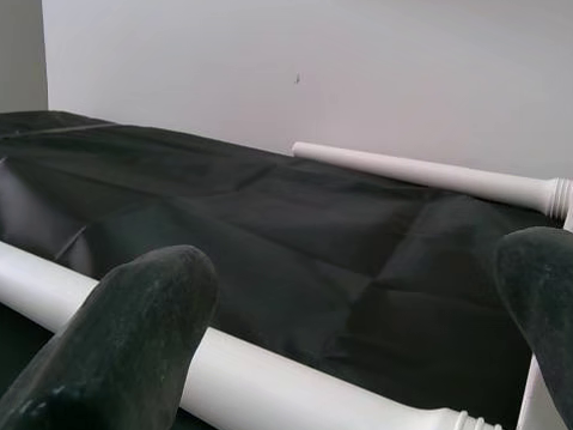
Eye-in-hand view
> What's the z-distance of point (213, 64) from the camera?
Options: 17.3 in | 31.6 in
31.6 in
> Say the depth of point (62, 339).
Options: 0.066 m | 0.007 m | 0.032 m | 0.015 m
0.066 m
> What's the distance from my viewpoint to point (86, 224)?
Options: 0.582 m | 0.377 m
0.377 m
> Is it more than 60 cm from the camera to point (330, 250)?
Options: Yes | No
No
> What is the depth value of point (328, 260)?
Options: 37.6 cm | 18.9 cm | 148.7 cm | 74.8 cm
37.6 cm
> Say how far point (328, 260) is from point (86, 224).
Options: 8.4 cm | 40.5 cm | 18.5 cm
18.5 cm
